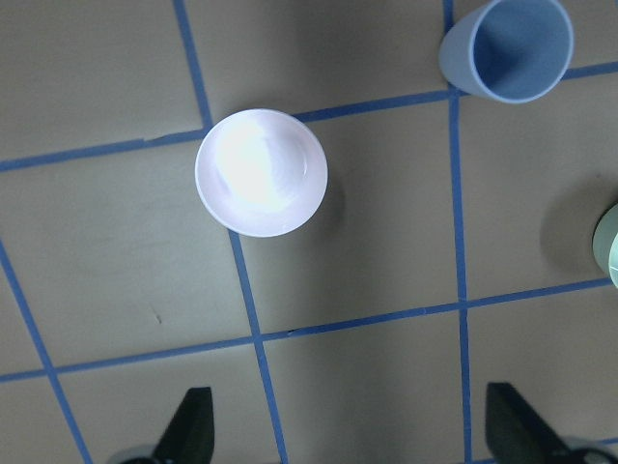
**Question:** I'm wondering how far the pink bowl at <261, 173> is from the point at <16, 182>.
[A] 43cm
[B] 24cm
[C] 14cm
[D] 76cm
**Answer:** B

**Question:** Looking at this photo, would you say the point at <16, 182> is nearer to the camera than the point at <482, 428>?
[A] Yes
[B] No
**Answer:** A

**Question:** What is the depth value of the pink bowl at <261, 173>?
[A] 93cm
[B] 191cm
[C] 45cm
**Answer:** C

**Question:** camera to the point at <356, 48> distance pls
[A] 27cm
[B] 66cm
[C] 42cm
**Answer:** C

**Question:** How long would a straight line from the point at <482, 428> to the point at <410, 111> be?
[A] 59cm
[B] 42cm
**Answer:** B

